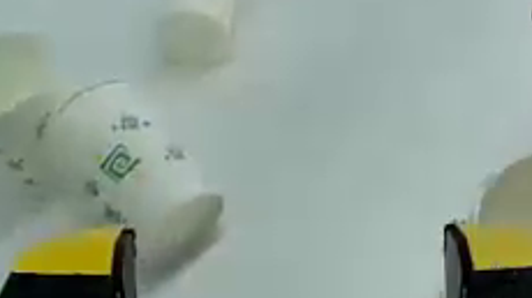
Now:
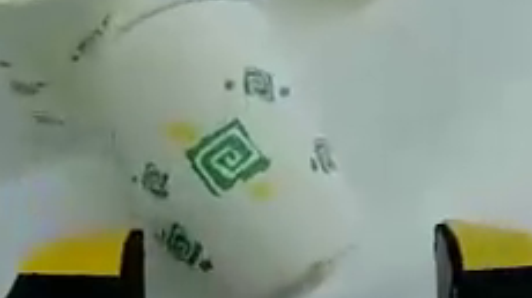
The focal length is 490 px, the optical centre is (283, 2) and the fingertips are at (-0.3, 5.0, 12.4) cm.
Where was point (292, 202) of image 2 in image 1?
[157, 178]
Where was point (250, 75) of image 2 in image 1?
[125, 119]
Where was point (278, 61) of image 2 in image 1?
[142, 109]
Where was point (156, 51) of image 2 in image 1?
[75, 121]
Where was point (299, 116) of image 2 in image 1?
[156, 135]
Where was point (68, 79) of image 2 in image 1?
[36, 152]
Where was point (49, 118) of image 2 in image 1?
[32, 180]
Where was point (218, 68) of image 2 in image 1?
[107, 120]
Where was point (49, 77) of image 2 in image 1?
[25, 154]
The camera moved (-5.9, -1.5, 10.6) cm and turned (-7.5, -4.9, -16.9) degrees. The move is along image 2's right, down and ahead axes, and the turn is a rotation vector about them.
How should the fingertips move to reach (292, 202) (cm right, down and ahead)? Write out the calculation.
In image 1: (157, 178)
Lens distortion: large, but it has little effect on this depth
Without the rotation = (157, 178) rotated by (7.5, 4.9, 16.9) degrees = (170, 71)
Parallax in y = 71 − 202 = -131 px
Pixels from centre = 71 − 2 = 69 px
Depth = (focal length × move down − pixels from centre × move ahead) / parallax = (490 × (-1.5) − 69 × 10.6) / (-131) = (-735 − 731.4) / (-131) = -1466.4 / (-131) = 11.2 cm
Right of the camera ≈ 0.2 cm
Down from the camera ≈ 4.9 cm
Offset = (right, down, depth) − fingertips = (0.2, 4.9, 11.2) − (-0.3, 5.0, 12.4) = (0.5, -0.1, -1.2) cm
Between the fingers? yes
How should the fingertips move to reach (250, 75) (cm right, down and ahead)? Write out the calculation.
In image 1: (125, 119)
Lens distortion: too large to triangulate
Estimated depth ≈ 13.2 cm
Right of the camera = (x − centre x) × depth / focal length = (250 − 283) × 13.2 / 490 = -0.9 cm
Down from the camera = (y − centre y) × depth / focal length = (75 − 2) × 13.2 / 490 = 2.0 cm
Offset = (right, down, depth) − fingertips = (-0.9, 2.0, 13.2) − (-0.3, 5.0, 12.4) = (-0.6, -3.0, 0.8) cm
Between the fingers? no
